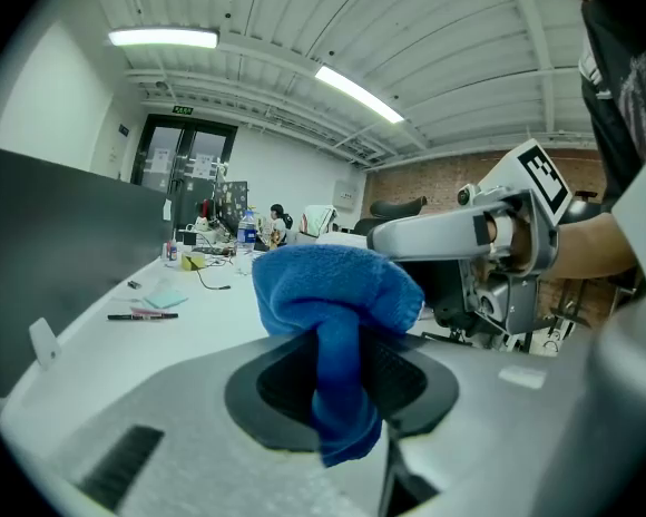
### What's the length of the vector from the surface at (447, 143) to the surface at (194, 183)? Use metres. No need to be exact.
4.8

### I want to know how far the surface at (303, 206) is from the camera. Use metres. No need to be exact.
3.6

### Compute the depth of the blue cloth at (334, 300) in camera coordinates. Use metres. No need to be exact.
0.1

### Is it the surface at (188, 343) or the surface at (228, 144) that's farther from the camera?
surface at (228, 144)

